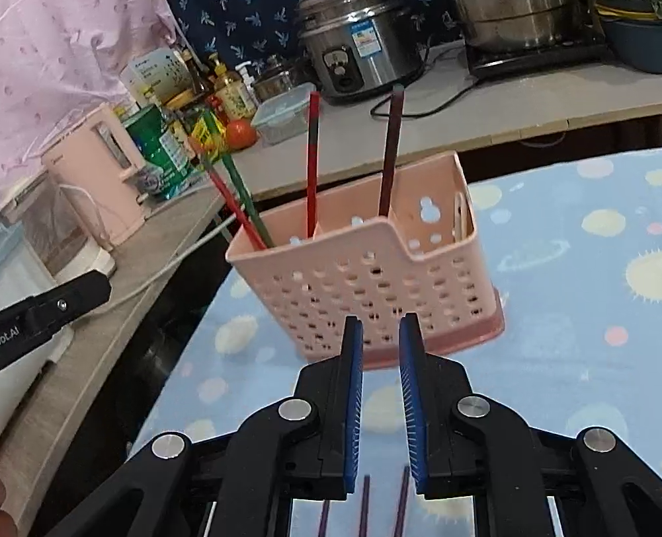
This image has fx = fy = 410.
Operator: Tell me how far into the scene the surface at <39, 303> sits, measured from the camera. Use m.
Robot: Approximately 0.142 metres
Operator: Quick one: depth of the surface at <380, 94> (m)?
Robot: Approximately 0.836 metres
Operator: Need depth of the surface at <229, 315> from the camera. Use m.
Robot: Approximately 0.525 metres
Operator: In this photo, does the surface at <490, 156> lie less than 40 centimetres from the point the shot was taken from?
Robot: No
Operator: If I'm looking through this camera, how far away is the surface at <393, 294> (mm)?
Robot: Approximately 300 millimetres
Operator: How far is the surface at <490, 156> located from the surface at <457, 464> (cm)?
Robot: Approximately 56.8 centimetres
